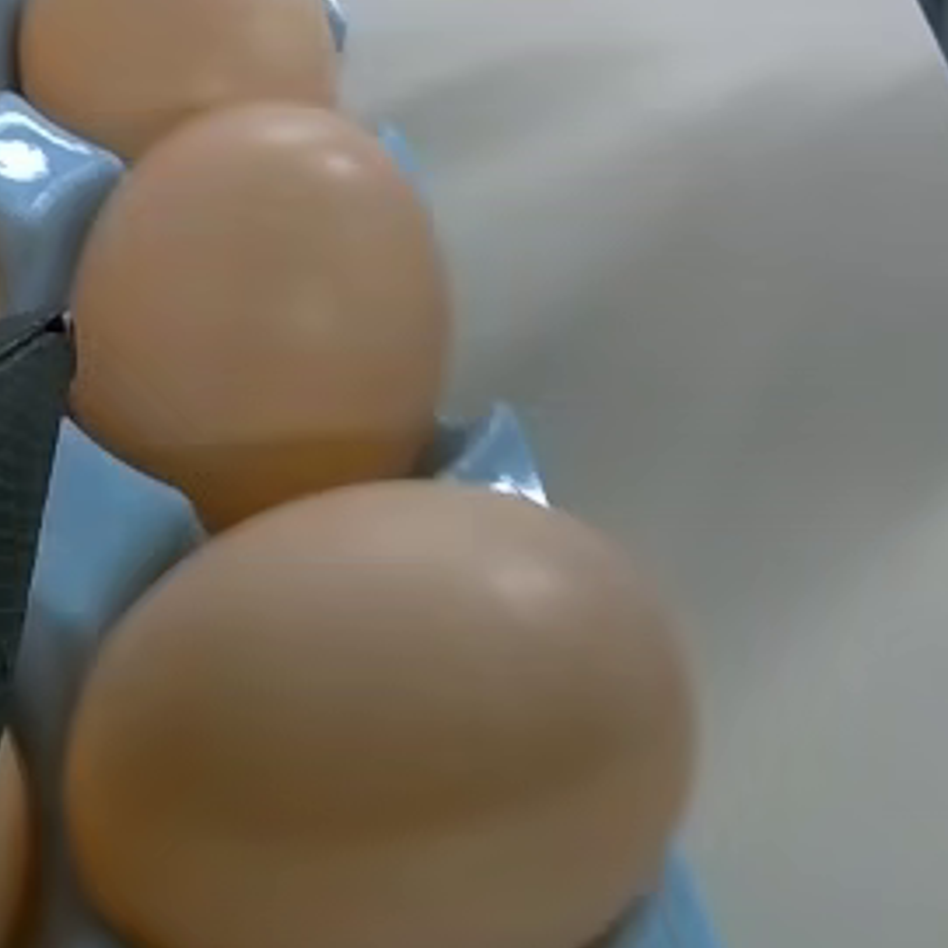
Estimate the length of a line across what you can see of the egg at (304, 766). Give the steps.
True size ~ 4.7 cm
Edge pixels: (66, 801), (689, 712)
Apparent size = sqrt((689 - 66)**2 + (801 - 712)**2) = 629 px
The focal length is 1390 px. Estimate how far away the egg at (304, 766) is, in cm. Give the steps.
Depth = focal length * true size / apparent size = 1390 * 4.7 / 629 = 10.4 cm
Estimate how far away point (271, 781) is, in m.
0.094
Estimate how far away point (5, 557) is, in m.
0.090
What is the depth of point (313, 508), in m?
0.113
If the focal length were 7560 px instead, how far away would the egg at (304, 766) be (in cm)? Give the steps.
Depth = focal length * true size / apparent size = 7560 * 4.7 / 629 = 56.5 cm
